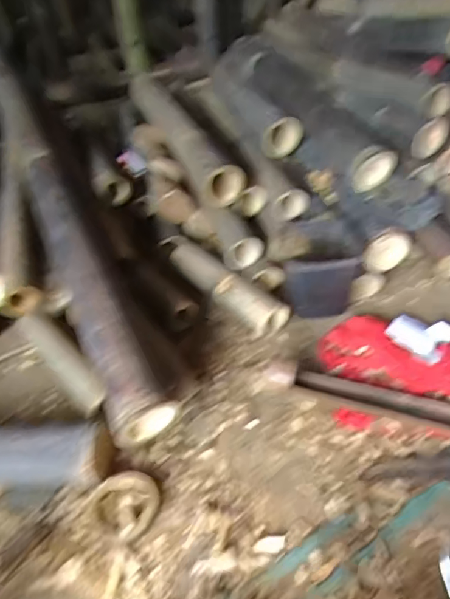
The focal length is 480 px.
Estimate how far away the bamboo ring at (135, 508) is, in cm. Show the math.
Edge pixels: (126, 471), (125, 544)
True span ≈ 8.7 cm
Apparent span = sqrt((126 - 125)^2 + (544 - 471)^2) = 73 px
Distance = focal length * true span / apparent span = 480 * 8.7 / 73 = 57.2 cm
